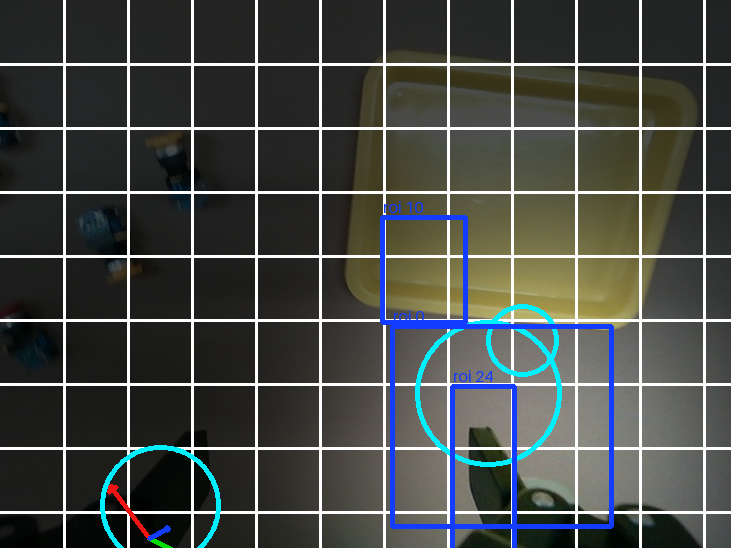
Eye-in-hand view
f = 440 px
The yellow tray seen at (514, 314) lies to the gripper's right.
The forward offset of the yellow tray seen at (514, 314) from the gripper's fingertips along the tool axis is 33.1 cm.
